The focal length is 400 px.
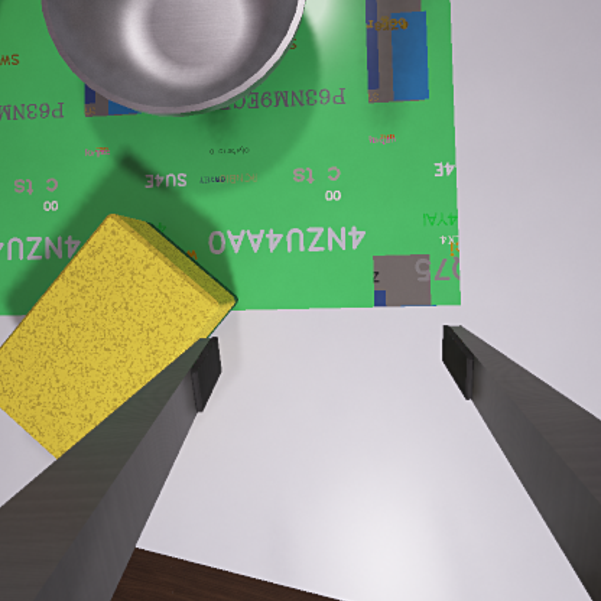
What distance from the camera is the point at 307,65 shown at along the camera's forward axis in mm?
208

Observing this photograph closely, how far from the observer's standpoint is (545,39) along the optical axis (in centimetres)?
19.4

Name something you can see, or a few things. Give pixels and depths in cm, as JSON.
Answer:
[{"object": "sponge", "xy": [103, 331], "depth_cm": 19.1}]

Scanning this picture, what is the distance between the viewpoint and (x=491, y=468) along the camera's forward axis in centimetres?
21.6

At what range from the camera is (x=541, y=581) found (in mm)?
219

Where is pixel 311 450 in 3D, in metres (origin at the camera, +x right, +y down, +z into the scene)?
(0.007, 0.078, 0.226)

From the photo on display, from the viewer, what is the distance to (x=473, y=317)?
0.211m

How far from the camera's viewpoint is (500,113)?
0.200 metres

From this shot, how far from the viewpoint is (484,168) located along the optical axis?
0.667 ft

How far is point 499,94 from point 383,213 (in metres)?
0.088

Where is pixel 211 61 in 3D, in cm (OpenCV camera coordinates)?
(-4.8, -13.1, 20.9)

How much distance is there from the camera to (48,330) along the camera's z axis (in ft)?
0.635
